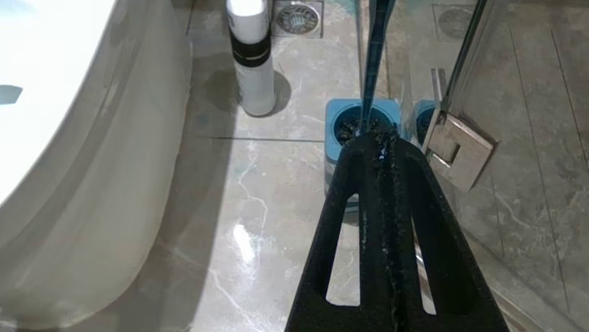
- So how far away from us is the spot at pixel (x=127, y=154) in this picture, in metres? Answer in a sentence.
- The range from the camera to the spot at pixel (x=127, y=154) is 0.718 m.
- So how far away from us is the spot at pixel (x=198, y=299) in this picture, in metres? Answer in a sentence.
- The range from the camera to the spot at pixel (x=198, y=299) is 0.745 m.
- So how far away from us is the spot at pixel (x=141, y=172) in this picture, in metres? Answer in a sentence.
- The range from the camera to the spot at pixel (x=141, y=172) is 0.769 m.
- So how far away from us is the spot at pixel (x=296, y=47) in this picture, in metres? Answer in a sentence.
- The range from the camera to the spot at pixel (x=296, y=47) is 0.987 m.
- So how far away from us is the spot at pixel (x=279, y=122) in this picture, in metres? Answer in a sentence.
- The range from the camera to the spot at pixel (x=279, y=122) is 0.897 m.
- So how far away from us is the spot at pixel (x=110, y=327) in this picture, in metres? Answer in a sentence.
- The range from the camera to the spot at pixel (x=110, y=327) is 0.732 m.
